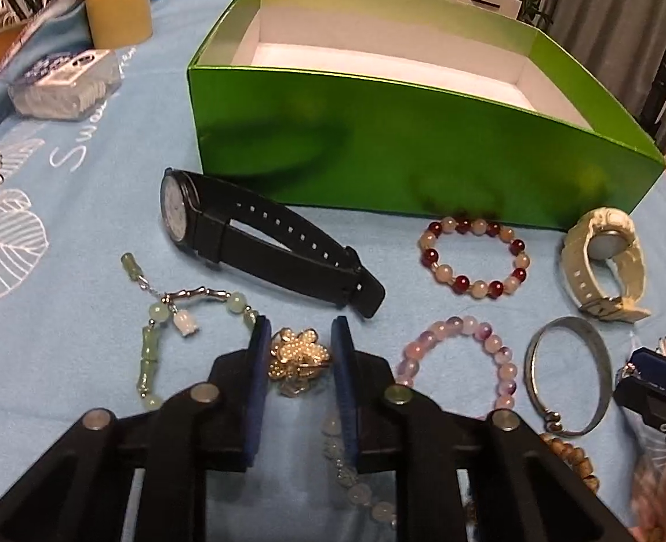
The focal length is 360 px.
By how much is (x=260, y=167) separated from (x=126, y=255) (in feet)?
0.24

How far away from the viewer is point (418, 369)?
0.453ft

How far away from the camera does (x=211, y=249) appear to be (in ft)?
0.45

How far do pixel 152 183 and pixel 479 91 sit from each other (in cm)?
28.5

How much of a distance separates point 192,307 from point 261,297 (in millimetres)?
29

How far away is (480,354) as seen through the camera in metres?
0.15

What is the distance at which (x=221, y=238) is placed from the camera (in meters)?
0.13

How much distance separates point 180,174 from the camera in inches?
5.34

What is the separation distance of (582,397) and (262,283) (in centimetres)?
16.8

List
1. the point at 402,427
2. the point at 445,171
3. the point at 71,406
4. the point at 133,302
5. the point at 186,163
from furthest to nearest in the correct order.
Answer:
the point at 186,163, the point at 445,171, the point at 133,302, the point at 71,406, the point at 402,427

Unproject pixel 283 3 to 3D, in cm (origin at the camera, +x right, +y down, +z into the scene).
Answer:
(-3.8, -22.7, 23.9)

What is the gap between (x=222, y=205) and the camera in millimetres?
148

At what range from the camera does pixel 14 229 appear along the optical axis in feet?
0.45

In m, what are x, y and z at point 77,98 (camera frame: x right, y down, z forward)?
(-0.178, -0.118, 0.180)

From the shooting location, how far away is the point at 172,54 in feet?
0.83

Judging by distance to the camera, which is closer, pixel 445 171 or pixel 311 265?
pixel 311 265

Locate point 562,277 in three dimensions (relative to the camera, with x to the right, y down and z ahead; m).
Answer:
(0.135, 0.007, 0.178)

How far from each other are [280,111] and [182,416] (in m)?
0.11

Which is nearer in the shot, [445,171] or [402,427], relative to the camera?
[402,427]

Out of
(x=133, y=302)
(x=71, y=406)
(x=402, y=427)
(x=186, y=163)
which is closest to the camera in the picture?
(x=402, y=427)

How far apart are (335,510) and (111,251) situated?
147mm

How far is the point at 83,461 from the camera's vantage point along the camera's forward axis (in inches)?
1.95

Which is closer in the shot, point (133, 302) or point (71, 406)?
point (71, 406)
